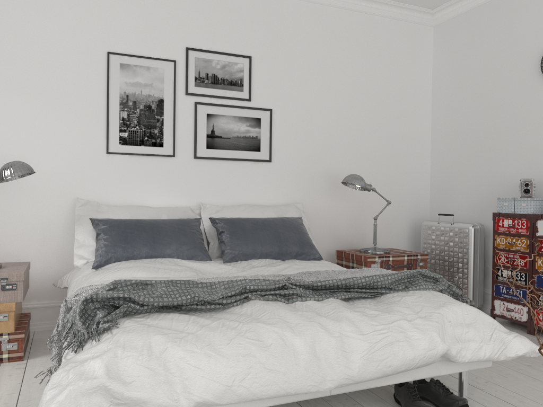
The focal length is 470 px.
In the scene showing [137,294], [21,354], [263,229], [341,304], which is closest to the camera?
[137,294]

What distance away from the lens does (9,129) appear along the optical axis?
3482mm

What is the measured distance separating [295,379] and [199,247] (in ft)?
5.70

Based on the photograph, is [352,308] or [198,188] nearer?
[352,308]

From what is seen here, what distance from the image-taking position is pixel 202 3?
404cm

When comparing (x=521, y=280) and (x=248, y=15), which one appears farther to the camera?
(x=248, y=15)

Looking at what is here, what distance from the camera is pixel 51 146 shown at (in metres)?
3.60

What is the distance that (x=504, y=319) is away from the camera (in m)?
4.11

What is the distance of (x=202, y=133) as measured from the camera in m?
4.06

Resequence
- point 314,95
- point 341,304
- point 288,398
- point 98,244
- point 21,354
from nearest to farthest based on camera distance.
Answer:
point 288,398 < point 341,304 < point 21,354 < point 98,244 < point 314,95

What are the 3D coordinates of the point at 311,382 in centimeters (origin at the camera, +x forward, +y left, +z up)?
(183, -15, -70)

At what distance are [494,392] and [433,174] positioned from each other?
9.41 ft

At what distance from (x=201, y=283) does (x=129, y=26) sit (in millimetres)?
2455

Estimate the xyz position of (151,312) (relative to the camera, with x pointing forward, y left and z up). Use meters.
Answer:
(2.06, 0.53, -0.48)

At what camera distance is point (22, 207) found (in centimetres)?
352

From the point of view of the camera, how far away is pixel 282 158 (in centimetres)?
437

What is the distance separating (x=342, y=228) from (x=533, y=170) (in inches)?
68.0

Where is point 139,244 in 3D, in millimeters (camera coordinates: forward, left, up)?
(3223, 903, -282)

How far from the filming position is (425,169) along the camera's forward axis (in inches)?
199

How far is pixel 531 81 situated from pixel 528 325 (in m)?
2.01

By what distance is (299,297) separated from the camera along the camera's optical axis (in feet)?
7.73

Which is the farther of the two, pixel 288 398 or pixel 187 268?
pixel 187 268

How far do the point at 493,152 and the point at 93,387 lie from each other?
3.97 m
